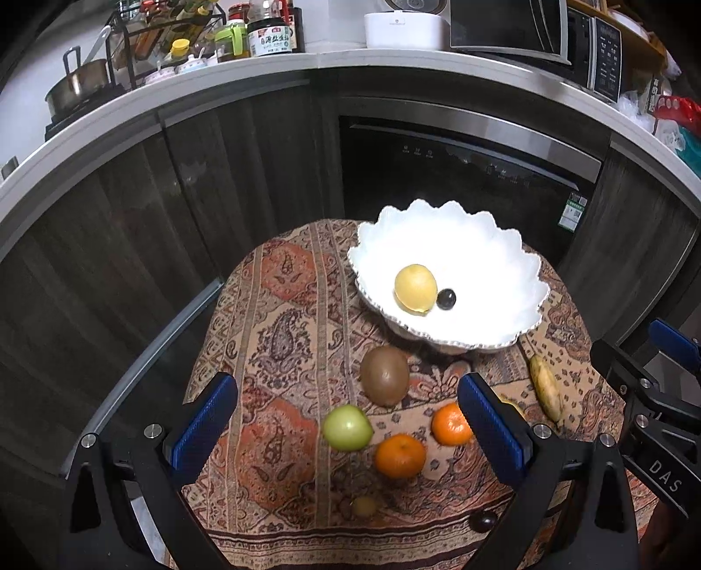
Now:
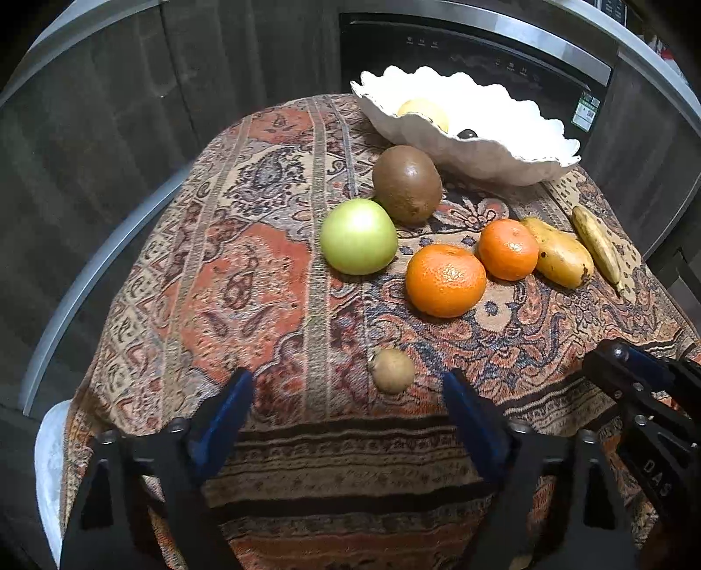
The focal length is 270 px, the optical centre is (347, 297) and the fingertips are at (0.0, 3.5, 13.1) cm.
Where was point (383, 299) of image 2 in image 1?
[362, 462]
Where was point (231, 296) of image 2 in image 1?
[268, 456]
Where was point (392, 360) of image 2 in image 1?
[363, 504]
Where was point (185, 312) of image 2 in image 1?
[238, 462]
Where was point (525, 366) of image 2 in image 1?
[451, 500]
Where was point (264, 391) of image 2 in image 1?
[293, 511]
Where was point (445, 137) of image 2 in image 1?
[418, 335]
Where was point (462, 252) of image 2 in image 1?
[411, 444]
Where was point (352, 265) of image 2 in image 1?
[343, 446]
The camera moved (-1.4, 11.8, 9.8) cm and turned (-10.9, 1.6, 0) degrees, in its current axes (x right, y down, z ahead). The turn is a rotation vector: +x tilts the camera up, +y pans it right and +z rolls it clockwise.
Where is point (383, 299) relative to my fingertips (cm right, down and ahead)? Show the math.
Same point in image 1: (362, 462)
Lens distortion: too large to triangulate
Depth by eye: about 16.9 cm
Right of the camera = (x - centre x) * depth / focal length = (383 - 347) * 16.9 / 270 = 2.3 cm
Down from the camera = (y - centre y) * depth / focal length = (299 - 297) * 16.9 / 270 = 0.1 cm
Offset = (right, down, depth) - fingertips = (2.3, 0.1, 16.9) - (0.0, 3.5, 13.1) = (2.3, -3.4, 3.8) cm
Between the fingers? no
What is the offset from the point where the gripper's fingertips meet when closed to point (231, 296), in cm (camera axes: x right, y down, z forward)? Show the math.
Same point in image 1: (268, 456)
Lens distortion: too large to triangulate
Depth by eye: about 16.9 cm
Right of the camera: about -7.8 cm
Down from the camera: about -0.1 cm
Offset = (right, down, depth) - fingertips = (-7.8, -0.1, 16.9) - (0.0, 3.5, 13.1) = (-7.8, -3.6, 3.8) cm
Between the fingers? no
